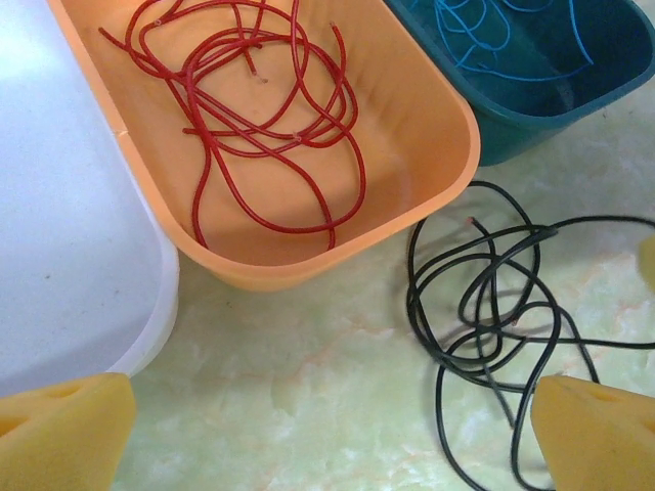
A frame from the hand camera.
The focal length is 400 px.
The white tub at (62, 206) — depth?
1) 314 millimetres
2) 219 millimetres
2
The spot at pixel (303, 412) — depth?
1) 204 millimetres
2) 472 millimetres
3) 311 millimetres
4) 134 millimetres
1
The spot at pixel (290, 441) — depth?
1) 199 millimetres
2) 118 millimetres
1
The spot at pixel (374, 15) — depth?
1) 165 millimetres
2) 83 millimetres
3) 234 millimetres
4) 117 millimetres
3
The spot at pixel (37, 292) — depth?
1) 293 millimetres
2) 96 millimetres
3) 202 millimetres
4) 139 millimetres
3
